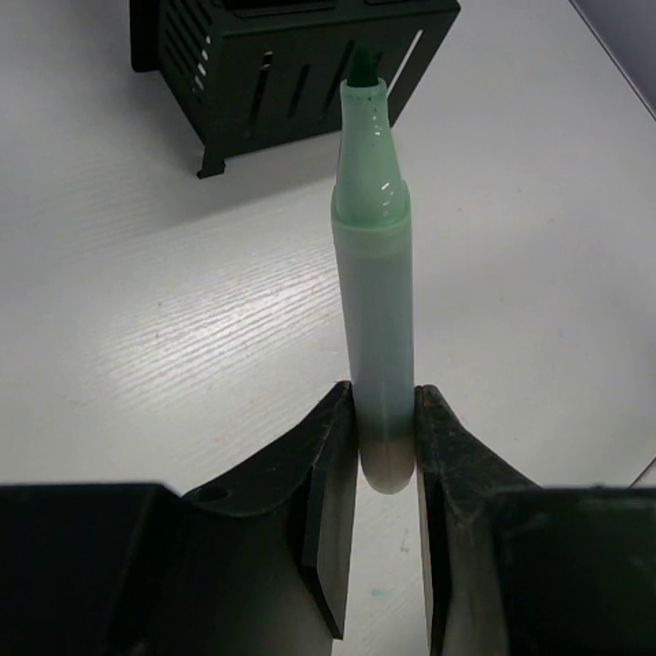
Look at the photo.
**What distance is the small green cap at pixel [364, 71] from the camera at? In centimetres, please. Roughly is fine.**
The camera is 8cm from the small green cap at pixel [364, 71].

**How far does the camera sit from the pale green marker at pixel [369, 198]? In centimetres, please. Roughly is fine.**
9cm or so.

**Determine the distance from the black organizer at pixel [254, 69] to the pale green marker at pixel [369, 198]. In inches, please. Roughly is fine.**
Looks like 11in.

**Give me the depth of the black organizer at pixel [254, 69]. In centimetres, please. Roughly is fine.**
Approximately 32cm.

